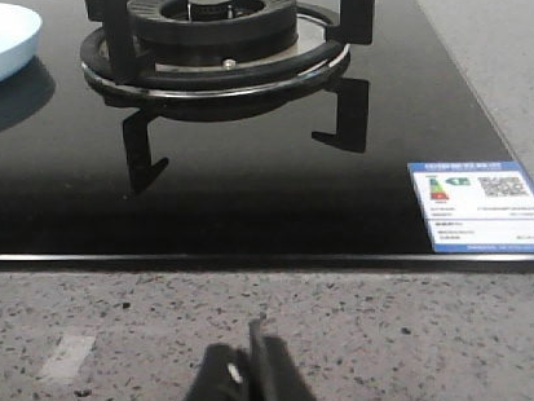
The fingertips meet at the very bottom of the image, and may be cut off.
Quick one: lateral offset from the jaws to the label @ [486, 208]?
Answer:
3.6 inches to the right
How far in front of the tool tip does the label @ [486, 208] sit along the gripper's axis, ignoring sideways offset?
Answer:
5.2 inches
